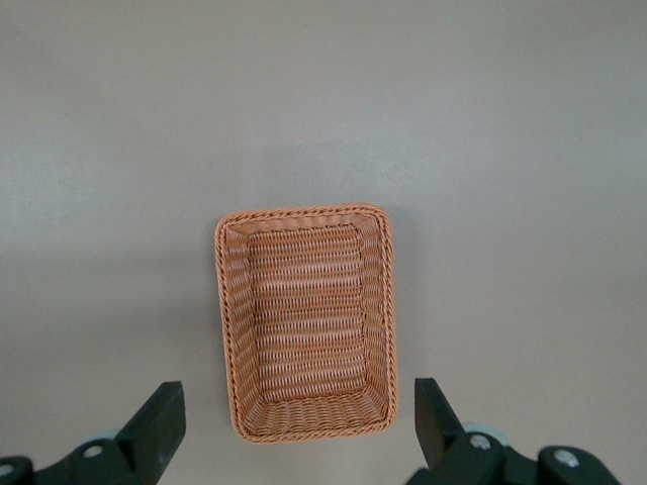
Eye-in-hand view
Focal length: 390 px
**The point at column 244, row 102 is how far from the camera?
A) 49.4 in B) 10.5 in C) 4.9 in D) 22.8 in**
D)

**Estimate the distance between the camera and the point at column 208, row 56.
A) 22.5 in B) 38.2 in**
A)

**What is the depth value of the point at column 353, row 197?
A) 38.7 in B) 14.4 in C) 23.6 in**
C)

**Camera distance of the point at column 149, row 383?
A) 5.1 in B) 8.6 in C) 14.5 in D) 24.3 in**
D)

